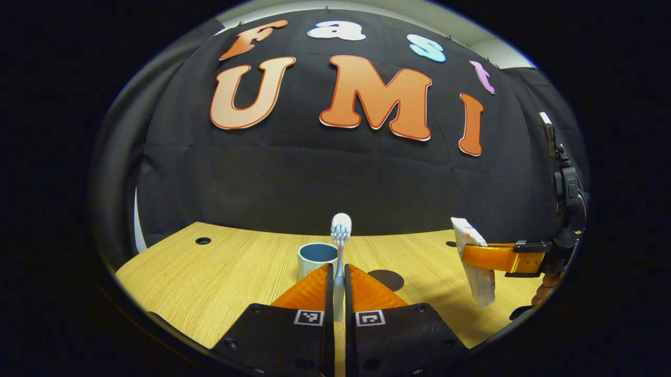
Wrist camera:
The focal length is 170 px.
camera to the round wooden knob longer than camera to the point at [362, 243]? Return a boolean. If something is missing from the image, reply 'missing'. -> missing
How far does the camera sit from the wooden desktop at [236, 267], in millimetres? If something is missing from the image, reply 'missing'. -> about 316 mm
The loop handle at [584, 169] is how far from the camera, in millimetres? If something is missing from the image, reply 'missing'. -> missing
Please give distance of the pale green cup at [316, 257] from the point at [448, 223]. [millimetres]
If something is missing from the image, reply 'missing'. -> about 605 mm
